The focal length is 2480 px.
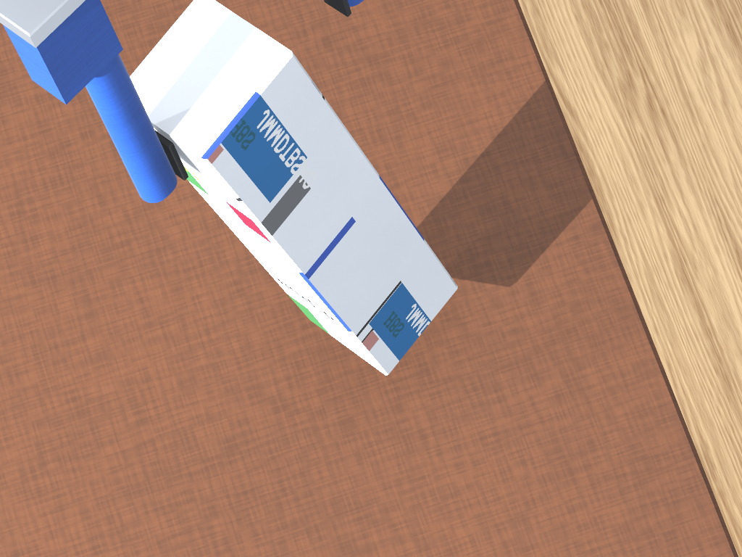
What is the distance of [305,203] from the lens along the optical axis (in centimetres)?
78.4

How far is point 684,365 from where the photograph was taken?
1885 millimetres

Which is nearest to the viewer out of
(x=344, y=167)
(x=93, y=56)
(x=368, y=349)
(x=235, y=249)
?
(x=93, y=56)

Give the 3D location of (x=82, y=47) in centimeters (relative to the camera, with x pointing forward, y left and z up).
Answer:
(67.7, 7.9, 6.3)

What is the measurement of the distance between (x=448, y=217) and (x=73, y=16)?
0.297m

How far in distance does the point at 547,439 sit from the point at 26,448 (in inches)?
7.52

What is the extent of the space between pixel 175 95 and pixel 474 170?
0.229 m

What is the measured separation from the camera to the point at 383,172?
0.946m

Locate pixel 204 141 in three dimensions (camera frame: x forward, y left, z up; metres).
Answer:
(0.730, 0.049, 0.040)

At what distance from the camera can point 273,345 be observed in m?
0.922

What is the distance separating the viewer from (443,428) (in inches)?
35.90

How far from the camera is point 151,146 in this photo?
0.730 meters

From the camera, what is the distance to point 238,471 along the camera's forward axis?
90.6cm

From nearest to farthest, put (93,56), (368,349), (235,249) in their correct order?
(93,56)
(368,349)
(235,249)

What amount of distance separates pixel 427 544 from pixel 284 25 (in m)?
0.213

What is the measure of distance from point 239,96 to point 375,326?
6.05 inches

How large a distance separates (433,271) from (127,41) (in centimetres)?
17.2

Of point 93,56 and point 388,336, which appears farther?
point 388,336

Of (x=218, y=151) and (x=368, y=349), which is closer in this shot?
(x=218, y=151)

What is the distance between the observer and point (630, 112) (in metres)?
1.954

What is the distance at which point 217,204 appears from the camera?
801 millimetres

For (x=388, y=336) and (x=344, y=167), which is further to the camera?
(x=388, y=336)

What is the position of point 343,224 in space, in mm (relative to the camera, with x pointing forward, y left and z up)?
(809, 9, 18)
